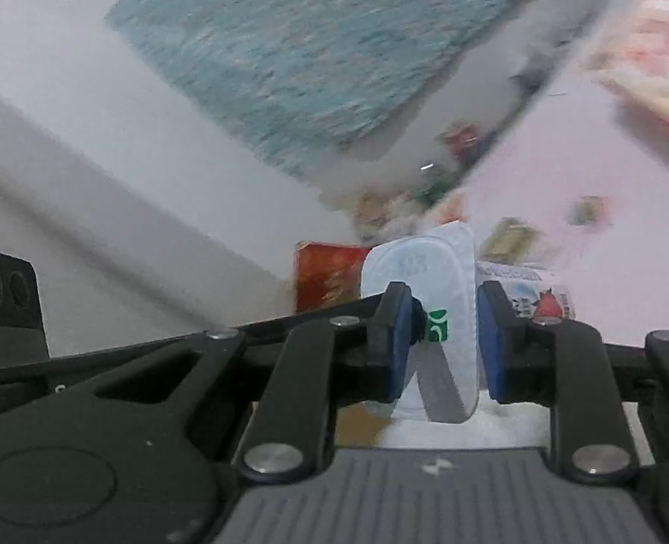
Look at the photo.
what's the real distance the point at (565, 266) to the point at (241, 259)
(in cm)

148 cm

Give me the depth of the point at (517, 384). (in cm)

9 cm

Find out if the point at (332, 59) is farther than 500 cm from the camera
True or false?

false

